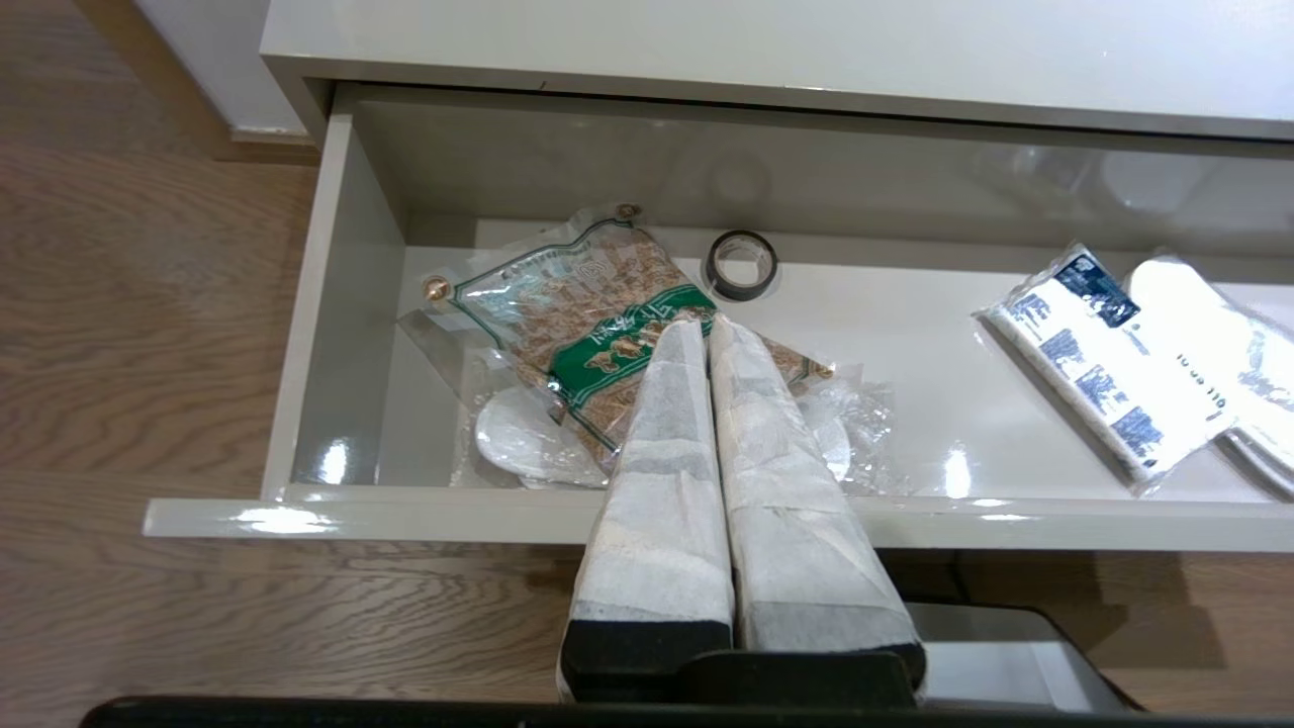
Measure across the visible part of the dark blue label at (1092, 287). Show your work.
Real size ≈ 7.1 cm
Edges: (1068, 263), (1126, 321)
Apparent size = √((1126 - 1068)² + (321 - 263)²) = 82 px
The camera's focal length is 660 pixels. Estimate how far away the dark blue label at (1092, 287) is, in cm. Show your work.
Distance = focal length × real size / apparent size = 660 × 7.1 / 82 = 57.1 cm
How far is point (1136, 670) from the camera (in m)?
0.938
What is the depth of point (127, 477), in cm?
91.7
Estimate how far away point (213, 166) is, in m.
1.072
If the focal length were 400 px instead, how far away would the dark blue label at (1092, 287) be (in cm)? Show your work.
Distance = focal length × real size / apparent size = 400 × 7.1 / 82 = 34.6 cm
